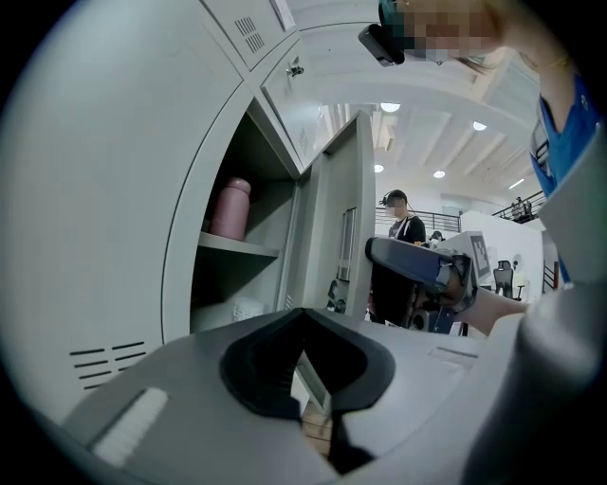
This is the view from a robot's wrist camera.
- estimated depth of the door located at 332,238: 21.6 cm
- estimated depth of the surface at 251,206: 46.3 cm
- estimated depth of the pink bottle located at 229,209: 26.7 cm
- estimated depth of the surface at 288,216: 41.0 cm
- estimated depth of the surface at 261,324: 7.8 cm
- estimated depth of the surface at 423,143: 340.7 cm
